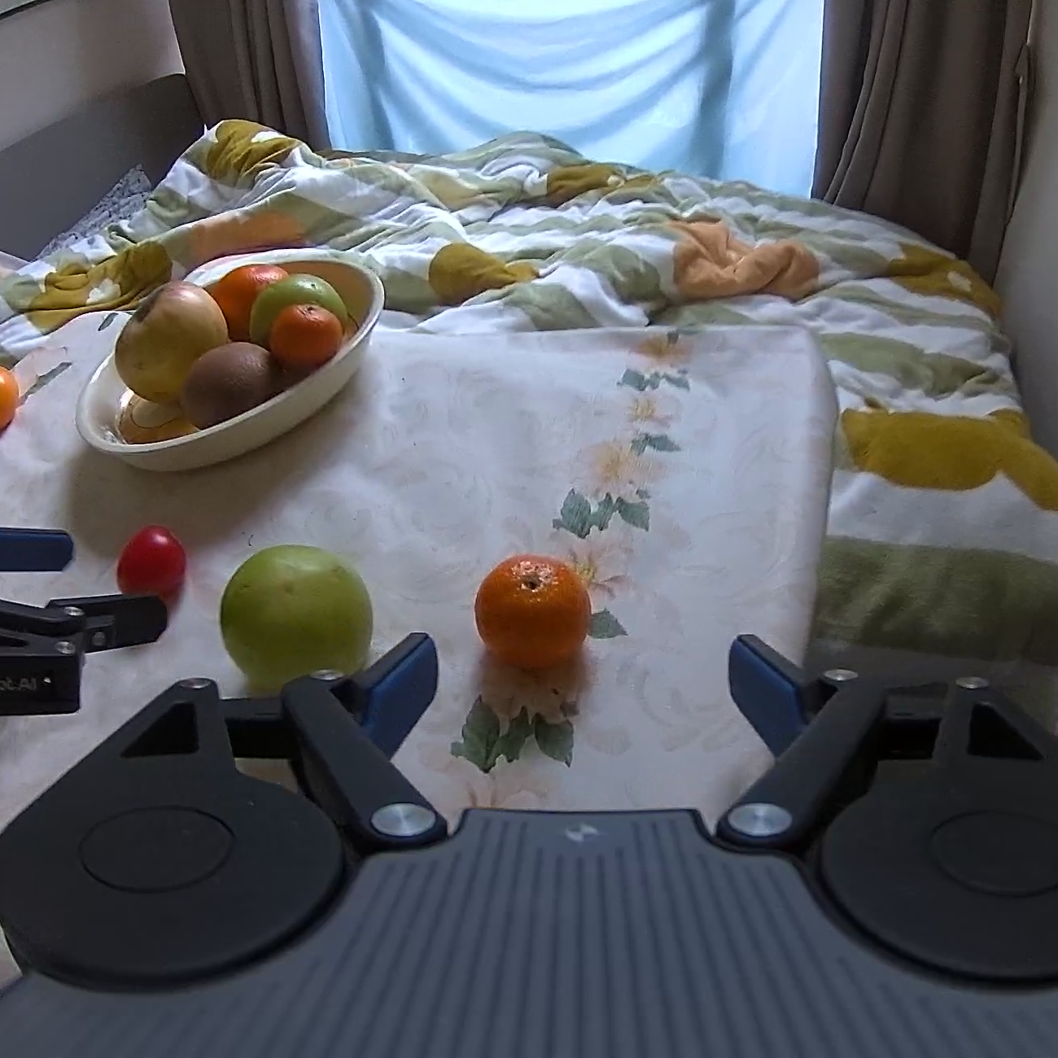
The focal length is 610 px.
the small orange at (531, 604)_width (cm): 3.6
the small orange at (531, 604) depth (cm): 17.7
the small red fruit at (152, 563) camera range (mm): 196
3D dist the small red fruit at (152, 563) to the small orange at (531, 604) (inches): 6.1
